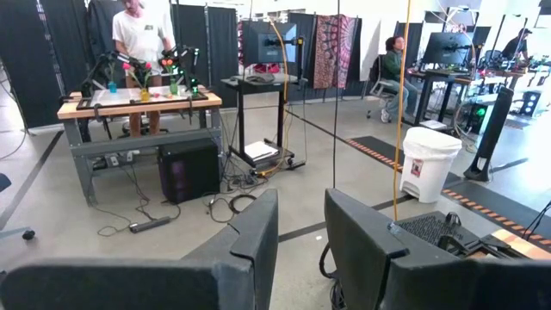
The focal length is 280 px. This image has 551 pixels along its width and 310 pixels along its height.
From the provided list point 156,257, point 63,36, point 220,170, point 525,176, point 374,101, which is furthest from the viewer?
point 374,101

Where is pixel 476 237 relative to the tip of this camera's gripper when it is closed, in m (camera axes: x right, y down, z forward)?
(0.618, 0.232, 0.762)

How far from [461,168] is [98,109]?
372.9 cm

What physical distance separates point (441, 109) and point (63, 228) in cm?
514.6

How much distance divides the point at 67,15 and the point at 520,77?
21.544 feet

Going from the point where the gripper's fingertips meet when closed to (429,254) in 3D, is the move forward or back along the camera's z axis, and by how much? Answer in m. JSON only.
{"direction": "back", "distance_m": 0.050}

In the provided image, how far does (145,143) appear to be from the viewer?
2323 mm

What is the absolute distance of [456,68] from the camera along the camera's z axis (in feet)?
12.488

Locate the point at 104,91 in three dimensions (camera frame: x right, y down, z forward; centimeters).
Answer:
(-160.0, -61.0, 255.0)

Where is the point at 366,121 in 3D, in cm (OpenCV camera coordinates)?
(148.7, -60.4, 468.0)

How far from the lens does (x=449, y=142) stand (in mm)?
2345

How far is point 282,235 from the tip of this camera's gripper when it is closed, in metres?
2.056

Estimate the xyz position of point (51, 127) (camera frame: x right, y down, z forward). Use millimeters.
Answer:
(-3137, -426, 3811)

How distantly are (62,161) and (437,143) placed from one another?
383.0 centimetres

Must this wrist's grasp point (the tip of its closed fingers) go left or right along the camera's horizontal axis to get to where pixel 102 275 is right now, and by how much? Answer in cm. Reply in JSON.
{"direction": "left", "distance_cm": 3.2}

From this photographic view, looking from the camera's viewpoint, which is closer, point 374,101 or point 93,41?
point 93,41

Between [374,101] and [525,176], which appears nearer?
[525,176]

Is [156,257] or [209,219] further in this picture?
[209,219]

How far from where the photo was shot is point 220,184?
8.941 ft

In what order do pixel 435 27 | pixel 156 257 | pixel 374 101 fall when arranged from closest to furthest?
pixel 156 257, pixel 435 27, pixel 374 101

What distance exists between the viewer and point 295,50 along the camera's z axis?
8.794 ft

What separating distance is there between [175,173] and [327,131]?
2.574m

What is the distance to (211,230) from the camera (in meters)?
2.117

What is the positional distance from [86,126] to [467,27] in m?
5.503

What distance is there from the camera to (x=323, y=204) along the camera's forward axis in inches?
97.74

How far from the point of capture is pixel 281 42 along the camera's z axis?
2.552m

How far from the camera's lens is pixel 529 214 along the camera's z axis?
243.9cm
